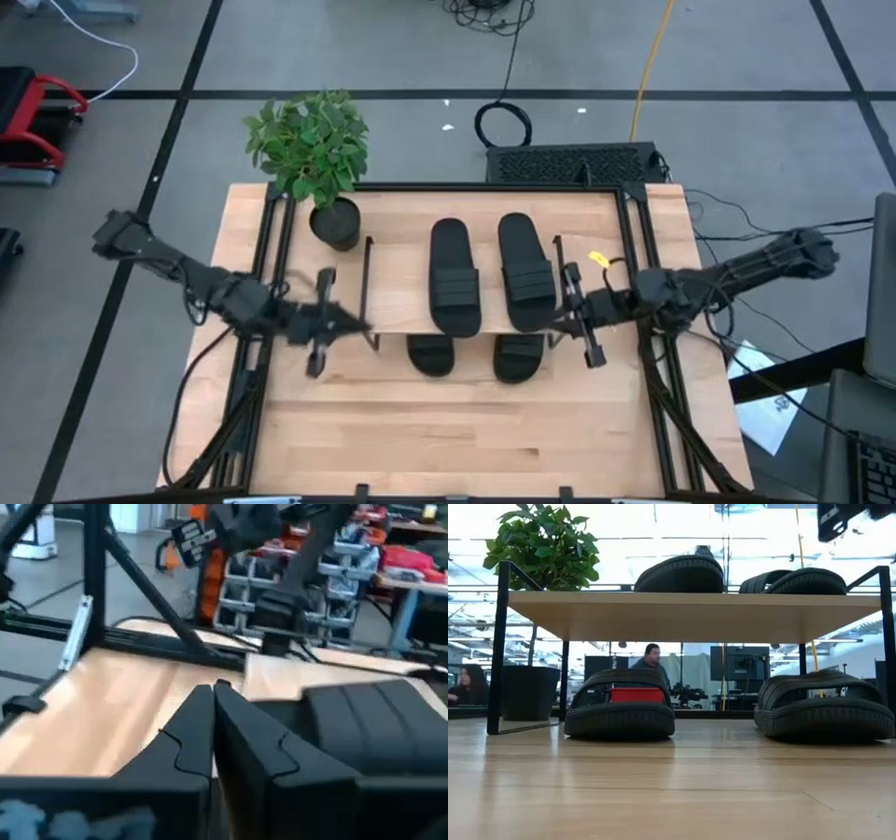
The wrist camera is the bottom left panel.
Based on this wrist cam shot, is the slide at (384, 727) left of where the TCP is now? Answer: no
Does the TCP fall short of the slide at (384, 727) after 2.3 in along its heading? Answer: yes
